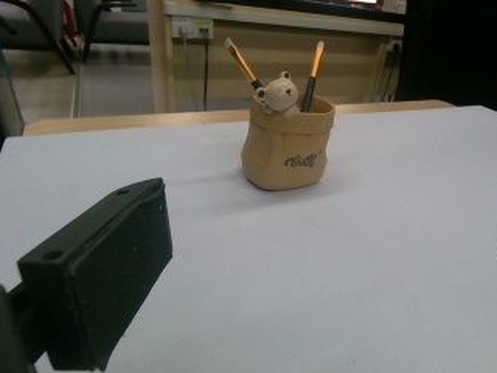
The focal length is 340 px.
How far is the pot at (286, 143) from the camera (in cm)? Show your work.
Real size ≈ 7.8 cm
Edge pixels: (244, 142), (326, 142)
Size in the image = 326 - 244 = 82 px
Depth = focal length · real size / size in the image = 340 · 7.8 / 82 = 32.3 cm
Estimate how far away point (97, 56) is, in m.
3.424
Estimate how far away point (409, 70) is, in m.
1.602
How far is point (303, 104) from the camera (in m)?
0.334
